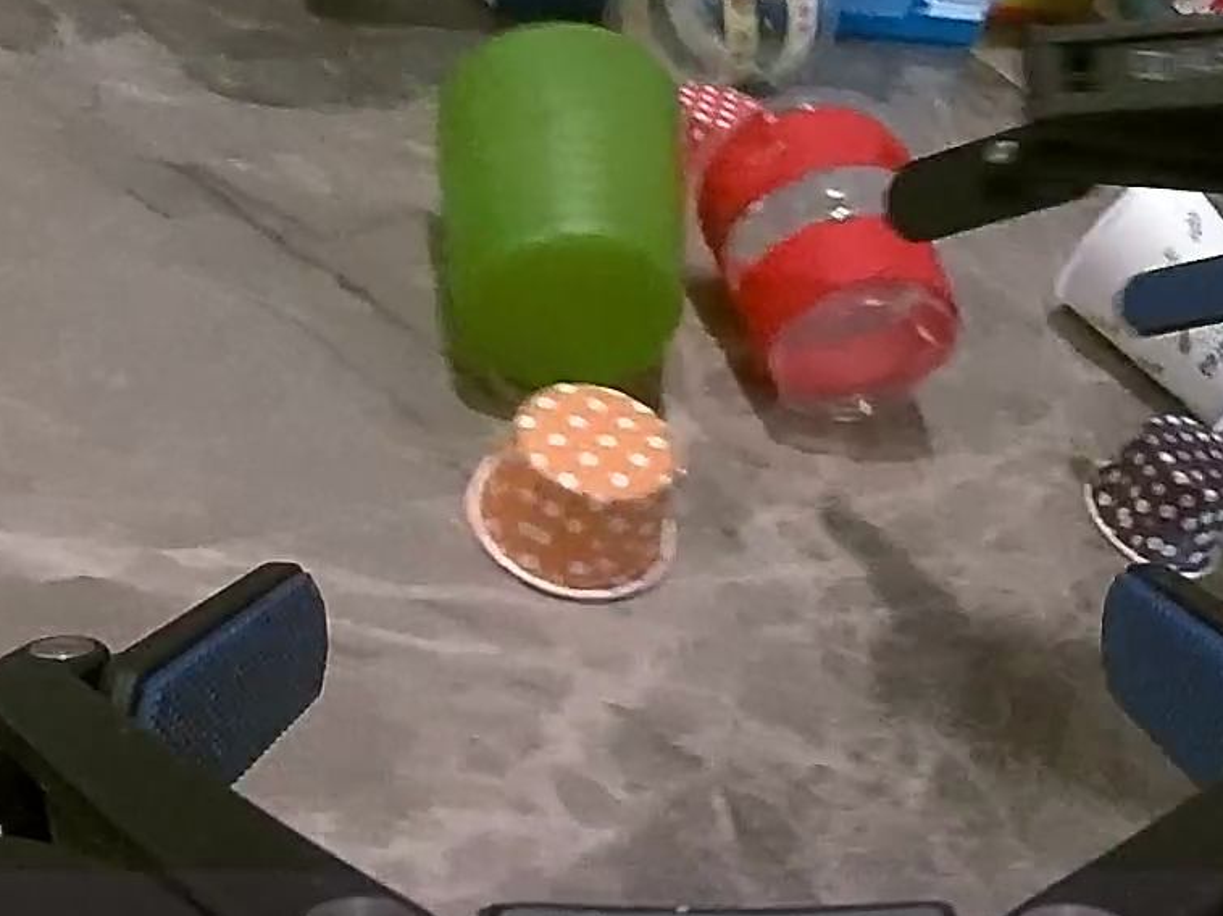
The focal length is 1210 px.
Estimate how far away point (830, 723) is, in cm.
25.4
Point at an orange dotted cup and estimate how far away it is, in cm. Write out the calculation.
Location: (563, 505)
Edge pixels: (541, 590), (619, 393)
Apparent size = √((619 - 541)² + (590 - 393)²) = 212 px
Actual size ≈ 4.8 cm
Depth = focal length · actual size / apparent size = 1210 · 4.8 / 212 = 27.4 cm
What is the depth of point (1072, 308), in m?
0.444
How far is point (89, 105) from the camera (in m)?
0.343
